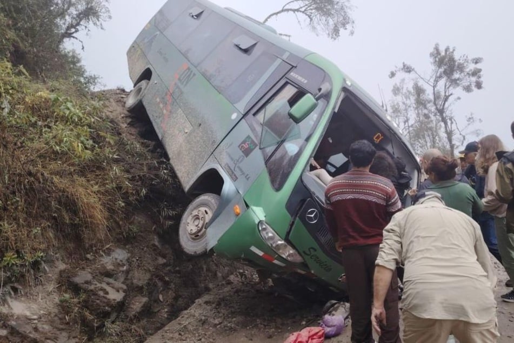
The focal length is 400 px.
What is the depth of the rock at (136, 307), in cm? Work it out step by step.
Opposite edges: (147, 297), (128, 318)
Real span ≈ 28.9 cm
Apparent span = sqrt((147 - 128)^2 + (318 - 297)^2) = 28 px
Distance = focal length * real span / apparent span = 400 * 28.9 / 28 = 412.9 cm
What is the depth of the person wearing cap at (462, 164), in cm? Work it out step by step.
Opposite edges: (461, 152), (462, 174)
Real span ≈ 30.3 cm
Apparent span = sqrt((462 - 461)^2 + (174 - 152)^2) = 22 px
Distance = focal length * real span / apparent span = 400 * 30.3 / 22 = 550.9 cm
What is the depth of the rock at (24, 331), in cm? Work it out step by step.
Opposite edges: (6, 335), (36, 335)
Real span ≈ 23.4 cm
Apparent span = 36 - 6 = 30 px
Distance = focal length * real span / apparent span = 400 * 23.4 / 30 = 312.0 cm
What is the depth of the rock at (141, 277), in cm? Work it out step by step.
Opposite edges: (129, 275), (151, 275)
Real span ≈ 24.0 cm
Apparent span = 151 - 129 = 22 px
Distance = focal length * real span / apparent span = 400 * 24.0 / 22 = 436.4 cm
